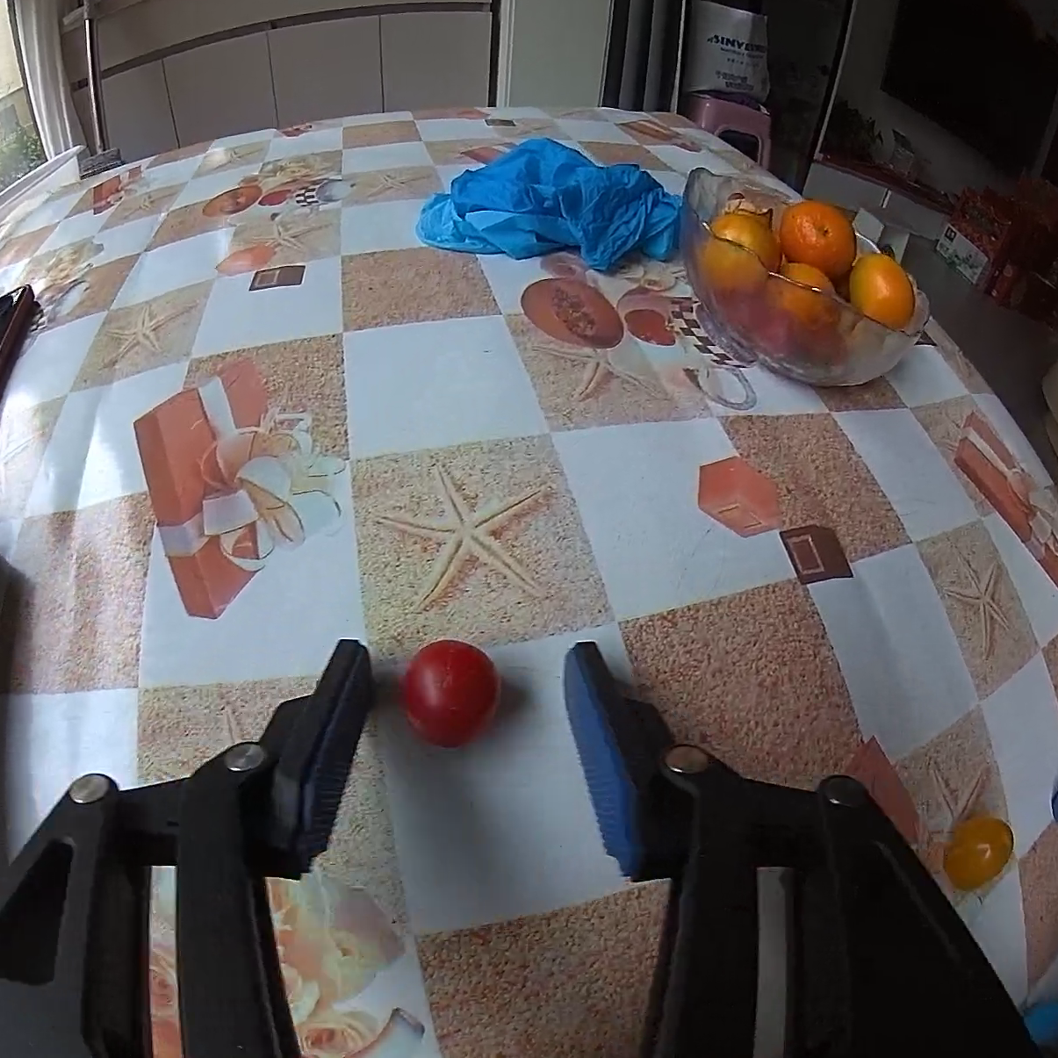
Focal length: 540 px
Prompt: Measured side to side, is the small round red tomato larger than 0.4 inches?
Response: Yep

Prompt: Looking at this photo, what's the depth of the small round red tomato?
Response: 4.2 inches

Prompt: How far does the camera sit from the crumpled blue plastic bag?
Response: 8.8 inches

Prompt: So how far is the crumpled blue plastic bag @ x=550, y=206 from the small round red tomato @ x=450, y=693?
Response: 8.6 inches

